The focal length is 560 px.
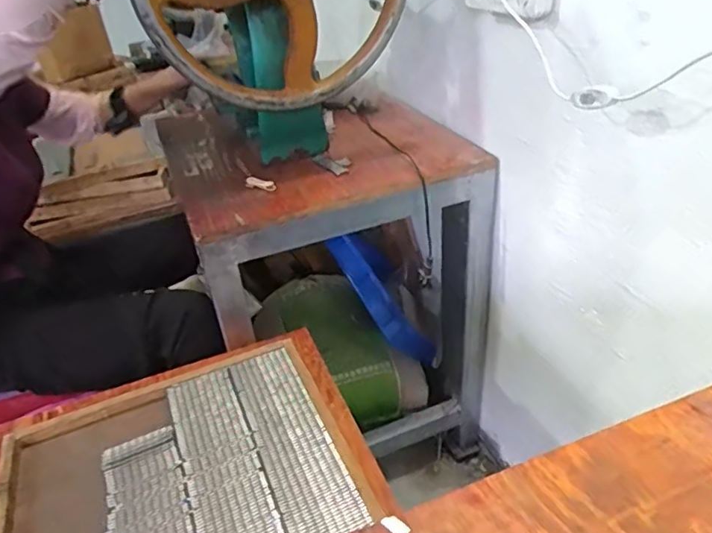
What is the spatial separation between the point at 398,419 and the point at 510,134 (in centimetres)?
66.7

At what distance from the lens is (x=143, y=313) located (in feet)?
3.086

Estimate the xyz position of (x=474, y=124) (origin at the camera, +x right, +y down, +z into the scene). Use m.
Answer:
(0.212, -0.254, 0.996)

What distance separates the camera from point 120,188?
1298 millimetres

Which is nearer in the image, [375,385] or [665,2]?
[665,2]

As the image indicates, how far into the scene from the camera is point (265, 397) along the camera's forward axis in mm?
747

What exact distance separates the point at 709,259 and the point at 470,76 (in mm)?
497

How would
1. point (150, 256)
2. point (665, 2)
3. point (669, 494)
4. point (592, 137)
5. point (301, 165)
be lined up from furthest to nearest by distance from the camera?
point (150, 256) → point (301, 165) → point (592, 137) → point (665, 2) → point (669, 494)

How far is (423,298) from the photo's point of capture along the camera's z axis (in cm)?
125.3

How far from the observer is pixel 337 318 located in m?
1.308

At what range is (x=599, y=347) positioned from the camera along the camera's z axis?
839mm

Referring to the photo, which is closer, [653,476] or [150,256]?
[653,476]

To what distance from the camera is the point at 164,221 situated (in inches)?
50.86

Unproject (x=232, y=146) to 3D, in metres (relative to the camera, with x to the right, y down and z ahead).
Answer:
(-0.222, -0.216, 0.997)

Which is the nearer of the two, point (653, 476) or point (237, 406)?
point (653, 476)

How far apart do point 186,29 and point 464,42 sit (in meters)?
1.042

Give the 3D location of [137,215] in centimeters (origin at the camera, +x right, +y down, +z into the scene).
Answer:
(-52.8, -12.3, 134.0)

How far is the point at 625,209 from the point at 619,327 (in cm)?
18.6

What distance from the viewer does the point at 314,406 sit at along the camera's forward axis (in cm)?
73.6

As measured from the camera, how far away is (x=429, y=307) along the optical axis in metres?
1.255

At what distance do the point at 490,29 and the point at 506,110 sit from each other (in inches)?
5.03

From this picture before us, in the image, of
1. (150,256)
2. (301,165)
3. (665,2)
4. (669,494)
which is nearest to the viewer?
(669,494)

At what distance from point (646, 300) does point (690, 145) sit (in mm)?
218
